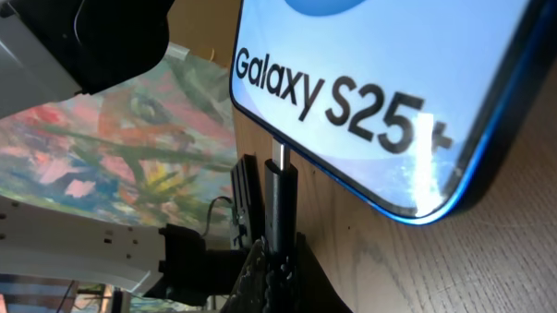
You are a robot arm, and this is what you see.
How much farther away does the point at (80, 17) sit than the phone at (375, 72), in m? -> The difference in camera distance, the point at (80, 17) minus the phone at (375, 72), is 0.097 metres.
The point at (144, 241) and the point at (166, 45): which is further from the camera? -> Ranking the point at (144, 241) and the point at (166, 45) by depth, the farther comes out as the point at (144, 241).
